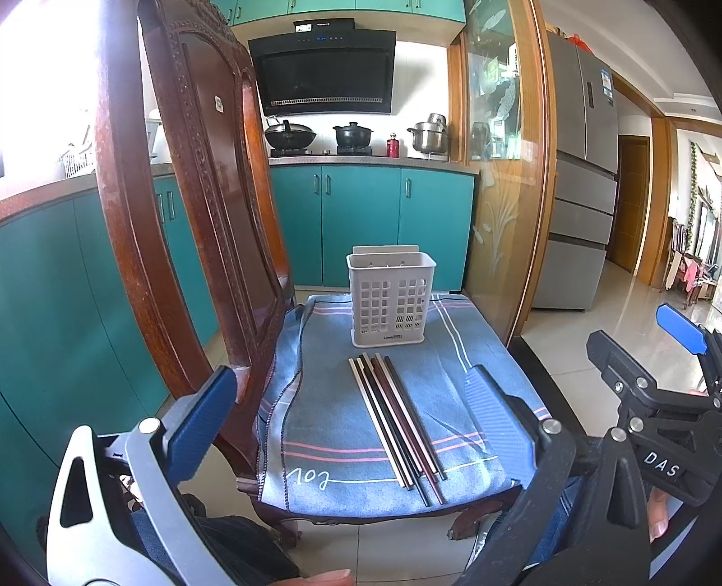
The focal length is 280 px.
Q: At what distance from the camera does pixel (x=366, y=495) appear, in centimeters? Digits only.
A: 24
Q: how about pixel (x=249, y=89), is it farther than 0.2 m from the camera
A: yes
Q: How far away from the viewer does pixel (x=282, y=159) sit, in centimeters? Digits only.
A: 133
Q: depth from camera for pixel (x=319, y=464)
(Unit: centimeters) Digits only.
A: 27
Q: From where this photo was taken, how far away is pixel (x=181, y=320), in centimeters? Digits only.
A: 18
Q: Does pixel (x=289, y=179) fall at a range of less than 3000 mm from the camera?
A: yes
